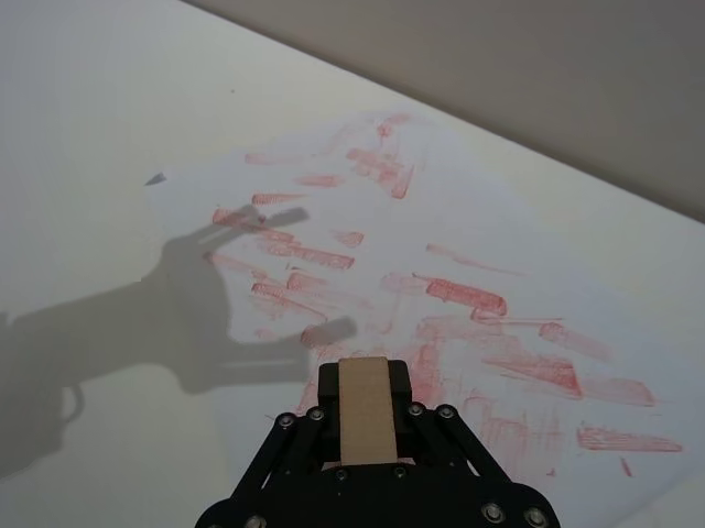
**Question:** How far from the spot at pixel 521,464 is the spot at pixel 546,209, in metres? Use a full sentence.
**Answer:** Between the spot at pixel 546,209 and the spot at pixel 521,464, the distance is 0.164 m.

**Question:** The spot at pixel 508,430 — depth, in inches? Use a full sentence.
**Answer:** The camera sees the spot at pixel 508,430 at a depth of 7.5 in.

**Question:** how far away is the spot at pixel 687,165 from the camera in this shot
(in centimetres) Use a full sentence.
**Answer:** From the viewpoint of this photo, the spot at pixel 687,165 is 26.2 cm away.

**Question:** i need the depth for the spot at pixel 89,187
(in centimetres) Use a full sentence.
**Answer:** The spot at pixel 89,187 lies at roughly 29.1 cm from the camera.

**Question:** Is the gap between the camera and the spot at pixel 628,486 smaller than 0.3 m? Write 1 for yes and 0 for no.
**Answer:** 1

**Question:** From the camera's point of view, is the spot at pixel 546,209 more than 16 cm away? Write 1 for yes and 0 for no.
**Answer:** 1

